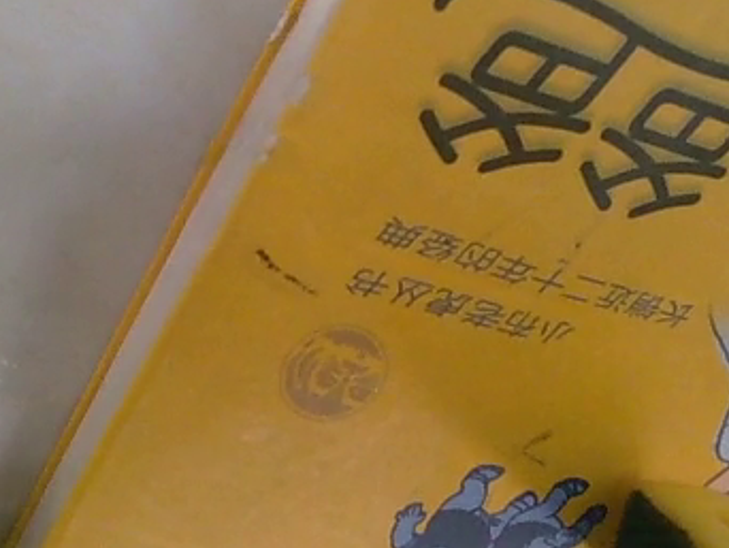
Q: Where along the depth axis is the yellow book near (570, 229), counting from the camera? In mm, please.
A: 83
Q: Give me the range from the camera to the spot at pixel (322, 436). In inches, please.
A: 3.3
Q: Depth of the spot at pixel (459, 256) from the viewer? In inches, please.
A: 3.2
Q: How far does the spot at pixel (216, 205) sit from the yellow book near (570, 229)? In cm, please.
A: 3.4
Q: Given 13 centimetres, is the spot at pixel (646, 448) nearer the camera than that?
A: yes
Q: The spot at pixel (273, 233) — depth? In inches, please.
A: 2.9
